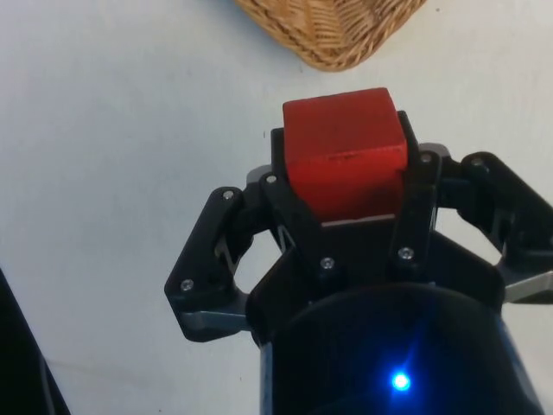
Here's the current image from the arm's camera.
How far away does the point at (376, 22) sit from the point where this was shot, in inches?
Approx. 15.3 inches

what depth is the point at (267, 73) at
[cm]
Approx. 45.9 centimeters

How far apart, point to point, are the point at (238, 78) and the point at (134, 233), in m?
Approx. 0.205 meters

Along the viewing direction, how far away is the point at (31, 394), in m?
Approx. 0.714 meters

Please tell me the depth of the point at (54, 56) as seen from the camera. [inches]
Approx. 17.4 inches

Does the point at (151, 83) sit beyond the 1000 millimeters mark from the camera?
No

